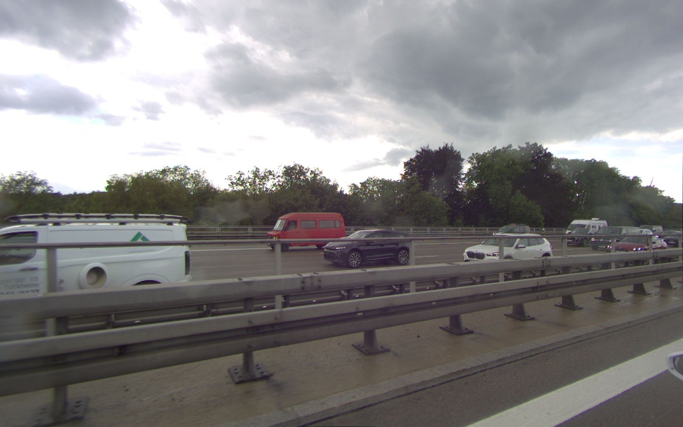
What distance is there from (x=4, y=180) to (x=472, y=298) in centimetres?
8013

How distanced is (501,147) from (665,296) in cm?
6487

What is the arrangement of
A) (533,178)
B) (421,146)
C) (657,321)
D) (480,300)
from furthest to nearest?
1. (421,146)
2. (533,178)
3. (657,321)
4. (480,300)

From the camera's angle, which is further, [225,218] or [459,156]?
[459,156]

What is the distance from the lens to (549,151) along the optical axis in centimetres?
6722

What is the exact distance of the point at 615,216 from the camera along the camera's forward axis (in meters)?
76.5

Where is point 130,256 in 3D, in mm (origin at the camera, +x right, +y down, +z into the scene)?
(-4476, 818, 7345)

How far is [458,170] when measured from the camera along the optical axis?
252 ft

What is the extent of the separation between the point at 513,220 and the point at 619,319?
64.7 metres

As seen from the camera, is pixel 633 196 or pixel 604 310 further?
pixel 633 196

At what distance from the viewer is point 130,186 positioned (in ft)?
130

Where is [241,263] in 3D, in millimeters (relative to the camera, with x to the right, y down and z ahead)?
(-4488, 1976, 15240)

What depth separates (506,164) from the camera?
208 feet

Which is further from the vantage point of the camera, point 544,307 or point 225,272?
point 225,272

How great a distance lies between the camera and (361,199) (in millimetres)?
54248

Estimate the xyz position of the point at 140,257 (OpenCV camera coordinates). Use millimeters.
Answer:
(-4345, 858, 7469)

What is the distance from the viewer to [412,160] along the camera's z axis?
3065 inches

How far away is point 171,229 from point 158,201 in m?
41.6

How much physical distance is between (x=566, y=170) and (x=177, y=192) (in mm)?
76968

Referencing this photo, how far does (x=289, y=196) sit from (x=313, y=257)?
24.9m

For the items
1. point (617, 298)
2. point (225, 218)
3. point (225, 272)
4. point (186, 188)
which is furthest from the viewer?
point (186, 188)

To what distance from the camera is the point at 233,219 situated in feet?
139

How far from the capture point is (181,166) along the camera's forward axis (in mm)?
70070
